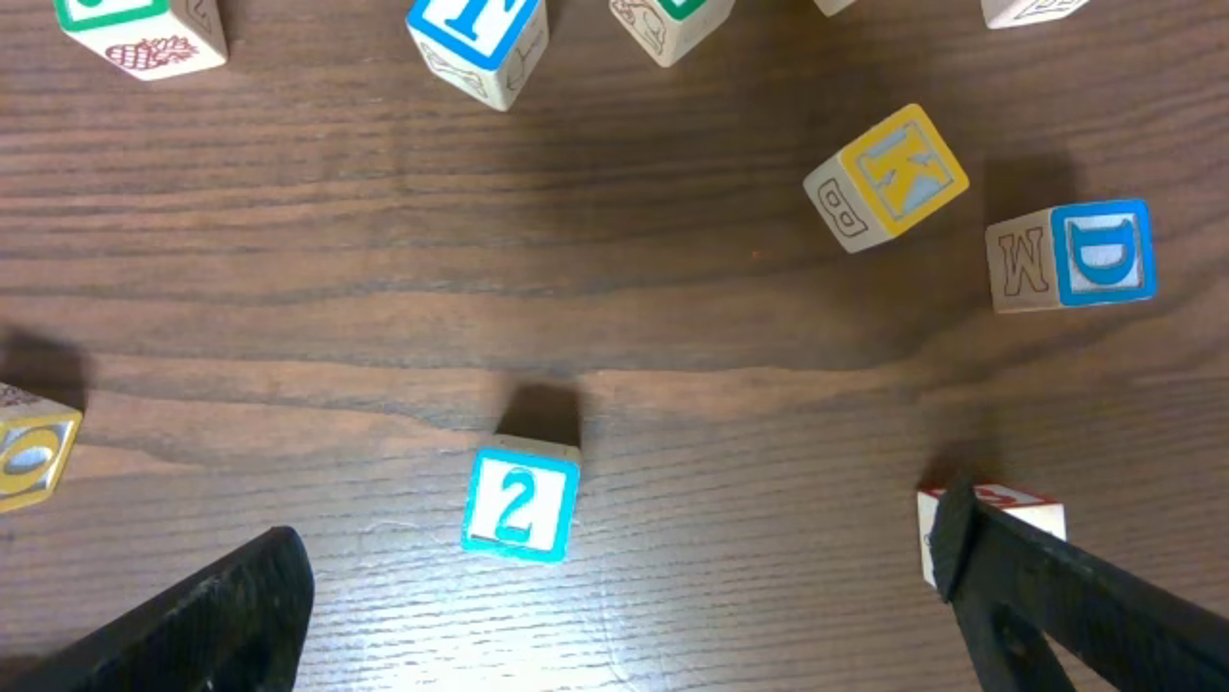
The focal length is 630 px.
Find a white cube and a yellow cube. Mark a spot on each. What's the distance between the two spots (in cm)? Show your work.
White cube: pixel (1030, 502), depth: about 18.3 cm
Yellow cube: pixel (41, 423), depth: about 18.3 cm
Difference across the image: about 29.5 cm
Depth difference = 18.3 - 18.3 = 0.0 cm
Distance = sqrt(difference across the image^2 + depth difference^2) = sqrt(29.5^2 + 0.0^2) = 29.5 cm
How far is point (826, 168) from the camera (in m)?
0.19
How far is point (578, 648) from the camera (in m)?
0.20
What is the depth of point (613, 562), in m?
0.20
